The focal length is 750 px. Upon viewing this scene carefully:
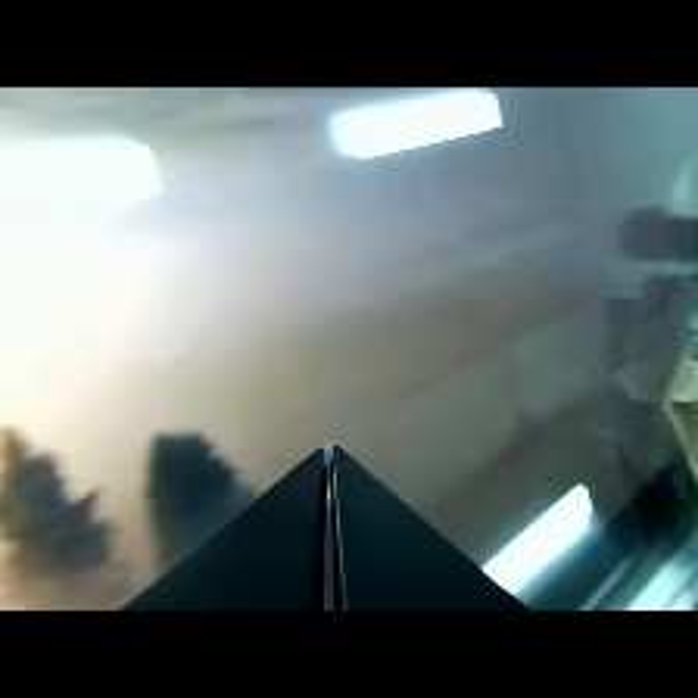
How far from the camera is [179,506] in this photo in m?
0.376

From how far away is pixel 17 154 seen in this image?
1.064ft

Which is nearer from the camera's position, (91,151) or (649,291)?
(91,151)

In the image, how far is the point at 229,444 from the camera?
0.395 metres

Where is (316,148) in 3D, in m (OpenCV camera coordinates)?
(-0.005, -0.125, 0.437)

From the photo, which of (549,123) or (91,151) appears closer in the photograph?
(91,151)

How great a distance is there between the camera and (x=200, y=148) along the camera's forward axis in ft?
1.266

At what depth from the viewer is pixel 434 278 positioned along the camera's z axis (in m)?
0.504

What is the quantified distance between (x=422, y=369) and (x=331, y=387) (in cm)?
8.1

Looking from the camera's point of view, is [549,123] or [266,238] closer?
[266,238]

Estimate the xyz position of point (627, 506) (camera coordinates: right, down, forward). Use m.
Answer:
(0.281, 0.135, 0.696)

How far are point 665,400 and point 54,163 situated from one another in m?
0.620

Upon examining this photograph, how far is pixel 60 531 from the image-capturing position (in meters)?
0.337

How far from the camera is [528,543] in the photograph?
23.04 inches

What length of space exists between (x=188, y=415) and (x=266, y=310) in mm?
75

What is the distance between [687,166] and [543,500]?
398 millimetres

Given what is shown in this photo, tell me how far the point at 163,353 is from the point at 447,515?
0.245 meters

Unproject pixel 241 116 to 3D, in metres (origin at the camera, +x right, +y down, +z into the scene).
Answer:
(-0.045, -0.132, 0.403)

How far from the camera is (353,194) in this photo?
456 millimetres

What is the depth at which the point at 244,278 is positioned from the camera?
40.2cm

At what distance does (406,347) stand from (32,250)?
24.4cm
